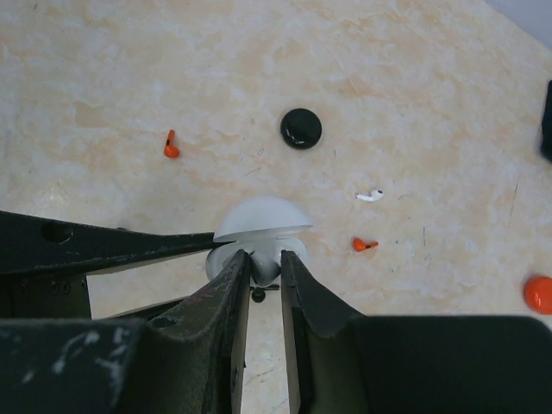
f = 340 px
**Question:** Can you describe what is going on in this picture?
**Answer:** A dark gripper reaches over a pale, mottled tan surface, with a rounded white object at its jaws. Small items are scattered around it, including orange and white earbud-like pieces and a round black object. A round orange-red object and a dark object are partly visible at the right edge.

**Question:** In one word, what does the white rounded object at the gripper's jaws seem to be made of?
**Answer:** Plastic

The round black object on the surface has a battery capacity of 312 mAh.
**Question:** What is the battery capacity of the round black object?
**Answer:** 312 mAh

**Question:** How far does the black puck at (300, 128) lie from the point of view of this shot? I need it in cm.
**Answer:** I'd say 38.6 centimeters.

**Question:** Is the spot at pixel (68, 214) nearer the camera than the orange puck at (539, 293) is? (Y/N)
**Answer:** Y

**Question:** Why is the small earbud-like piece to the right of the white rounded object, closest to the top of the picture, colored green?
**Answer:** It isn't green; that piece is white.

**Question:** the depth at the table at (431, 69)? I need it in cm.
**Answer:** It's about 46.0 centimeters away.

